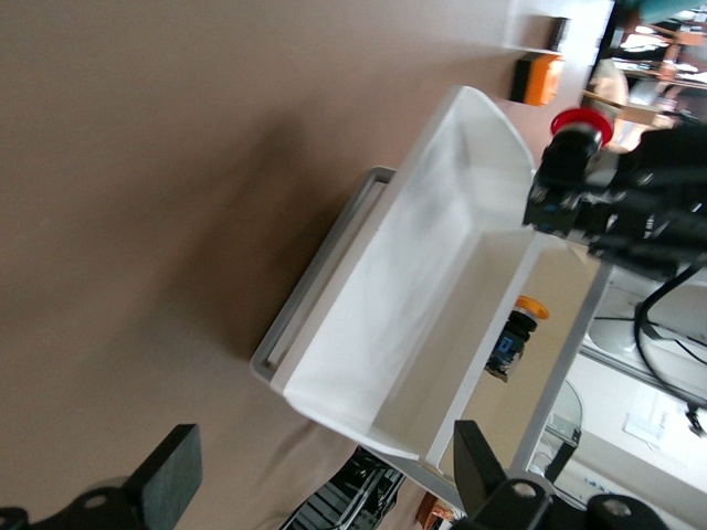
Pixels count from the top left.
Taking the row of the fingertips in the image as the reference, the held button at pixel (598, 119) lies above it.
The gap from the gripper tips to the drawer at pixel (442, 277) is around 29.1 centimetres.
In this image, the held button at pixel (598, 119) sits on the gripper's right.
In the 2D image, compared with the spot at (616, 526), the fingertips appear higher.
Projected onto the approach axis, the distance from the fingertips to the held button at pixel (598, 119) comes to 17.5 centimetres.
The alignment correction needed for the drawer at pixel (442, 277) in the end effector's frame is 9.6 centimetres right and 3.0 centimetres up.
